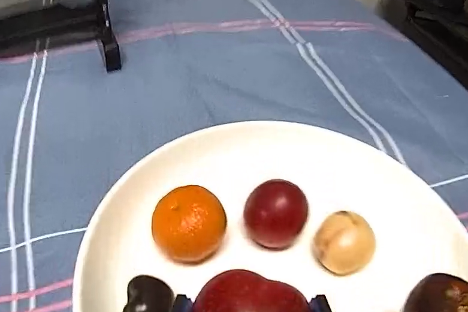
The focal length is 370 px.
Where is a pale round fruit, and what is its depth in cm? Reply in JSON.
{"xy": [344, 243], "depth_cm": 21.8}
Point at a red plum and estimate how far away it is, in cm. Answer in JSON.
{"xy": [275, 213], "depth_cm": 21.5}
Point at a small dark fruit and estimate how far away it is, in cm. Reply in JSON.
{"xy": [146, 303], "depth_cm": 17.8}
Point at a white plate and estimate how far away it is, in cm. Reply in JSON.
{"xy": [405, 189], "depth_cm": 26.1}
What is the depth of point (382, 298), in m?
0.225
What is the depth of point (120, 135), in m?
0.293
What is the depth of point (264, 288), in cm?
10.6
